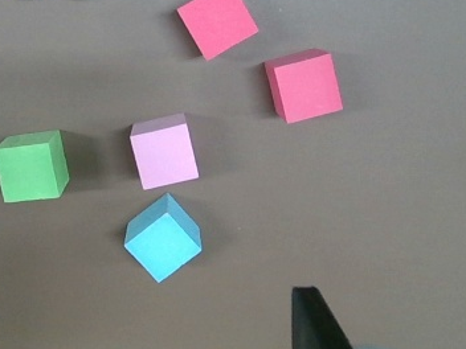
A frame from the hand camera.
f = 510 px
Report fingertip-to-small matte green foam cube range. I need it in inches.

15.3

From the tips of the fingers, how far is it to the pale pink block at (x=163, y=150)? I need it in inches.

14.3

